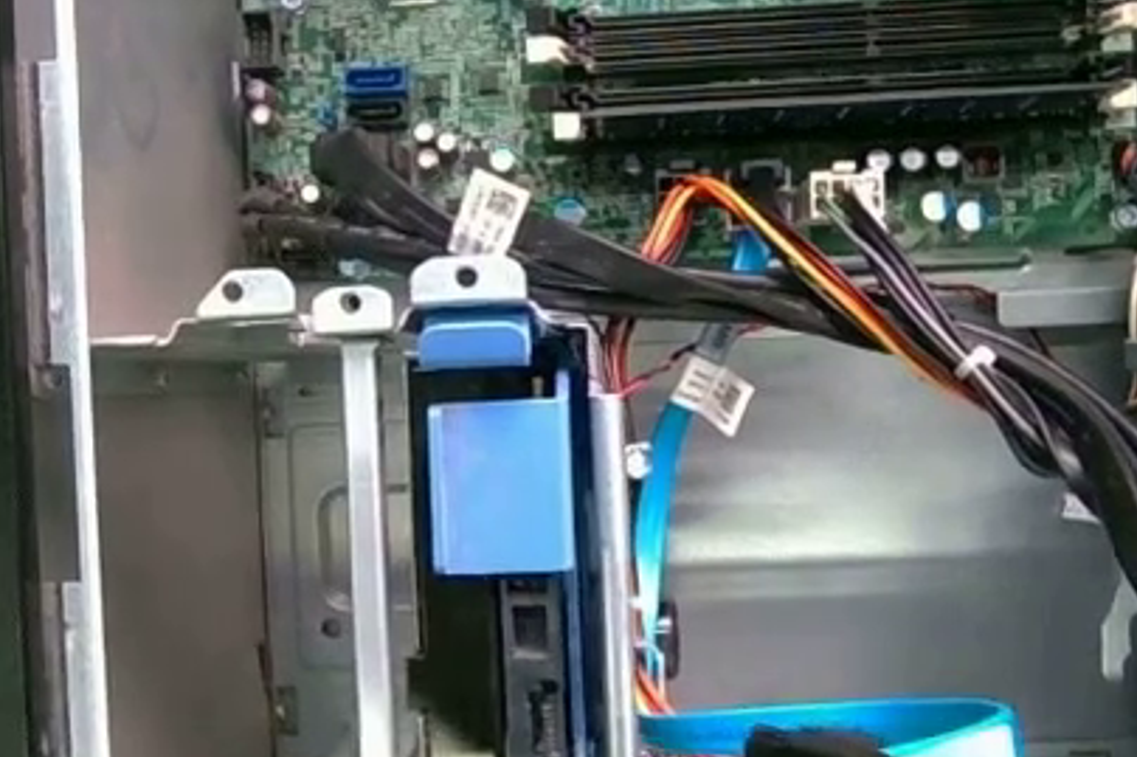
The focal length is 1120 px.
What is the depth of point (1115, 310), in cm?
30.3
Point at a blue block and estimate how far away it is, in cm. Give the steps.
Position in the image: (502, 454)
Endpoints: (497, 404), (505, 575)
Size in pixels = sqrt((505 - 497)^2 + (575 - 404)^2) = 171 px
Physical size ≈ 2.6 cm
Depth = focal length * physical size / size in pixels = 1120 * 2.6 / 171 = 17.0 cm
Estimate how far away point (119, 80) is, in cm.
23.0
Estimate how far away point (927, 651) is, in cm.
31.9
